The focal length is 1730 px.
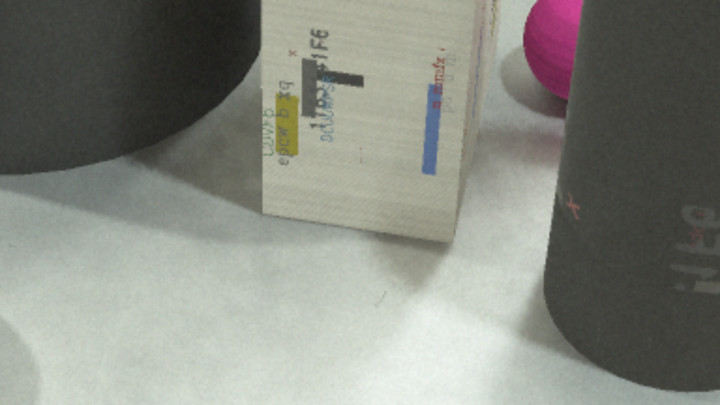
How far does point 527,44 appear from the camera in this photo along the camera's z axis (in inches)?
22.18

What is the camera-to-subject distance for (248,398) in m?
0.480

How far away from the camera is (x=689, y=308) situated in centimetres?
46.3

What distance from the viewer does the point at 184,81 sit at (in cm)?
54.8

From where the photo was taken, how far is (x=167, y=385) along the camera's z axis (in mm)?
483

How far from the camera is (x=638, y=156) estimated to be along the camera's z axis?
0.437 m

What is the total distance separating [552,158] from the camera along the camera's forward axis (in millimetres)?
556

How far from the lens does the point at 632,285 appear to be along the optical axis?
1.525ft
